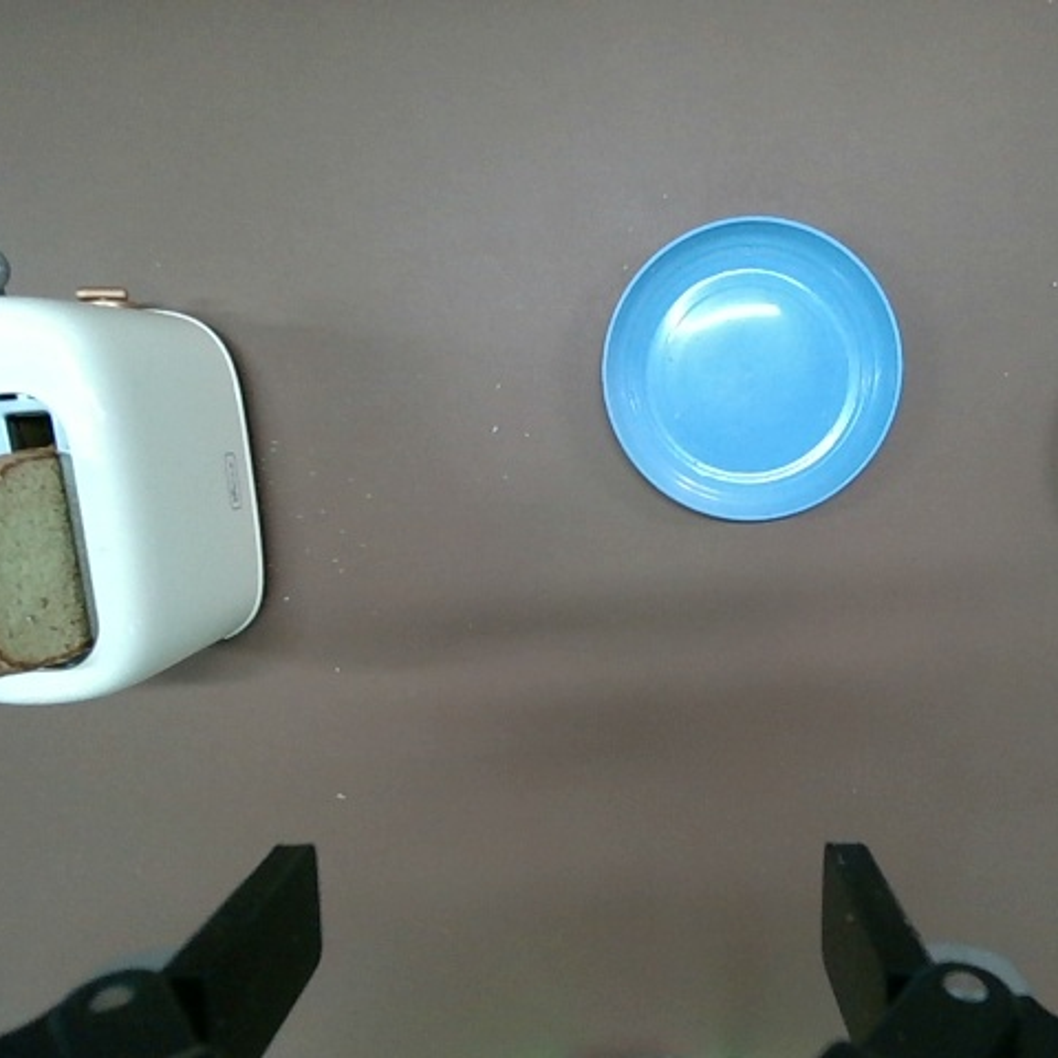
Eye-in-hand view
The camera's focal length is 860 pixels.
### The toaster stays where it is. Does the blue plate @ (750, 362) need to be moved left or right to reach it?
Left.

### Does the blue plate @ (750, 362) stay within the width that fits between gripper fingers opened to 0.3 m? (Y/N)
Y.

